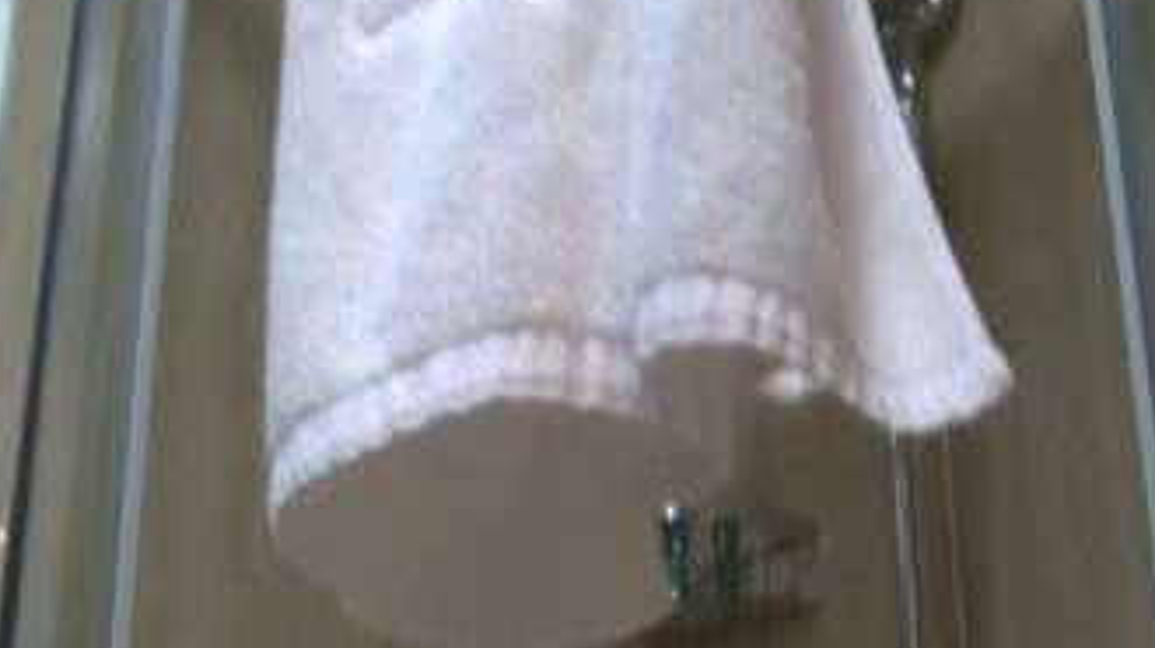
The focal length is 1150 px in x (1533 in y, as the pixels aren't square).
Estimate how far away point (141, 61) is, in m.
0.64
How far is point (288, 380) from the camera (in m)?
0.37
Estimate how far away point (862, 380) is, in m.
0.33
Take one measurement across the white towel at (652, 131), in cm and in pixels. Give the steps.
Physical size ≈ 21.0 cm
Opposite edges: (281, 131), (901, 131)
Apparent size = 901 − 281 = 620 px
